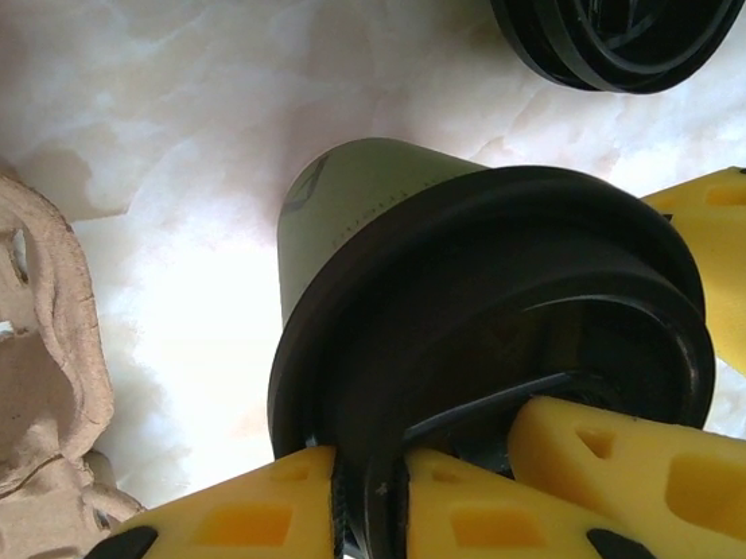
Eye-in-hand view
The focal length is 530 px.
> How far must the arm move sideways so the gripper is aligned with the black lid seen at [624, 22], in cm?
right 7.7 cm
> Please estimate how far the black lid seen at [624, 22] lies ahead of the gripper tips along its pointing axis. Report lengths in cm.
about 11.1 cm
